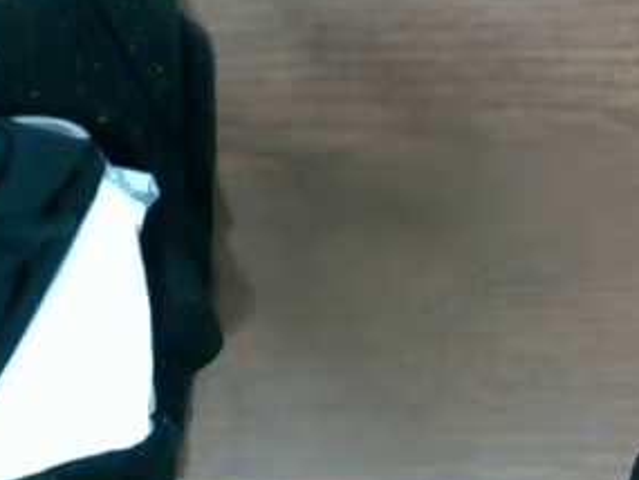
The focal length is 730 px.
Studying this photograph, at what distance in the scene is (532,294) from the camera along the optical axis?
35.7 centimetres

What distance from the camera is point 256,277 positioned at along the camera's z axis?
0.368 m

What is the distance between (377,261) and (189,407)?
0.117 m

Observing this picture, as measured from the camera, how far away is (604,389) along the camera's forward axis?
1.124 feet

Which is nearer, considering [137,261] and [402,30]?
[137,261]

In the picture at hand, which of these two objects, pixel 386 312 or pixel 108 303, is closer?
pixel 108 303

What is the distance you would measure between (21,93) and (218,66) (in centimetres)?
11.6

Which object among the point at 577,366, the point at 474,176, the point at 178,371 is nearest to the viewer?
the point at 178,371

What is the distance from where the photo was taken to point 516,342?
35.1cm

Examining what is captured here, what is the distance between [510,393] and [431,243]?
80 mm

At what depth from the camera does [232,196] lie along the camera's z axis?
0.382 meters

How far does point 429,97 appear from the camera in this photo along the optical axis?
393 millimetres

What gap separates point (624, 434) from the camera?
33.6 centimetres

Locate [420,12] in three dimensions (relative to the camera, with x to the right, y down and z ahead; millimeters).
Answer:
(55, -127, 409)

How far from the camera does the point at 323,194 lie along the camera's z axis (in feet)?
1.246

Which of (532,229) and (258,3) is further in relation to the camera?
(258,3)

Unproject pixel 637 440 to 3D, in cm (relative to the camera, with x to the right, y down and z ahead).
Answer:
(14.0, 8.9, 33.5)

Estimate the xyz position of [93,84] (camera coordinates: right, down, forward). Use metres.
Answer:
(-0.106, -0.073, 0.331)

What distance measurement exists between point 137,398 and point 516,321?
0.599ft

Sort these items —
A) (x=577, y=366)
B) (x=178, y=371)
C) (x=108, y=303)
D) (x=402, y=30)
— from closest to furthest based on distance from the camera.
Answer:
1. (x=108, y=303)
2. (x=178, y=371)
3. (x=577, y=366)
4. (x=402, y=30)

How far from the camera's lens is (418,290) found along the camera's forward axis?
36.1 cm

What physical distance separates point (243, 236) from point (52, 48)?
131mm

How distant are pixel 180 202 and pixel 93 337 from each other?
0.252 ft
